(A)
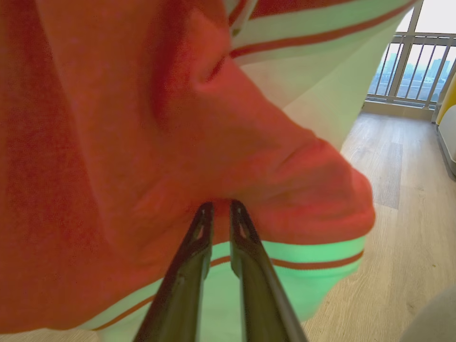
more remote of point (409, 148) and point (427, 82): point (427, 82)
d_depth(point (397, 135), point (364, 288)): 1.55 metres
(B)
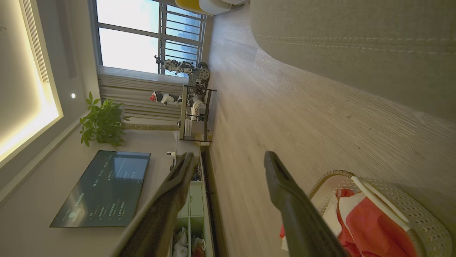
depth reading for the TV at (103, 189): 2.22 metres
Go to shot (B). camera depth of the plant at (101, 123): 3.13 metres
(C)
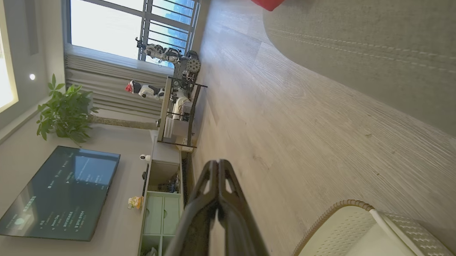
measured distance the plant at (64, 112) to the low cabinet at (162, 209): 2.36 metres
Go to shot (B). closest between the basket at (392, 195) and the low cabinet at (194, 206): the basket
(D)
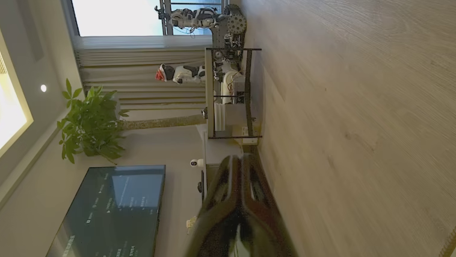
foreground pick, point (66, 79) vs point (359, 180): point (359, 180)
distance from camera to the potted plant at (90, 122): 3.48 metres
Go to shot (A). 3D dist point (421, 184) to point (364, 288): 1.00 metres
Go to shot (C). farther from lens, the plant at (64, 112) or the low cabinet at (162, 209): the plant
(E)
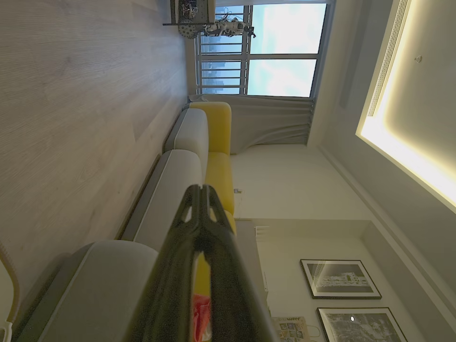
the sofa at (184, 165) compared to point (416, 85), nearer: the sofa at (184, 165)
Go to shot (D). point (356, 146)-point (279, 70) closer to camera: point (356, 146)
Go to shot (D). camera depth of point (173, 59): 3.75 metres
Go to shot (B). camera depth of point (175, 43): 3.59 metres
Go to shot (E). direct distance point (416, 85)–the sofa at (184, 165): 2.83 metres
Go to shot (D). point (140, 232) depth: 2.45 metres
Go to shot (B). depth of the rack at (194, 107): 3.21 metres
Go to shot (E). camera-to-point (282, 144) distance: 4.19 metres
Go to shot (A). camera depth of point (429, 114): 2.89 metres
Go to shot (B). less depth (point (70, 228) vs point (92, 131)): point (70, 228)
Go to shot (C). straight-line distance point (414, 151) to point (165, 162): 2.18 metres
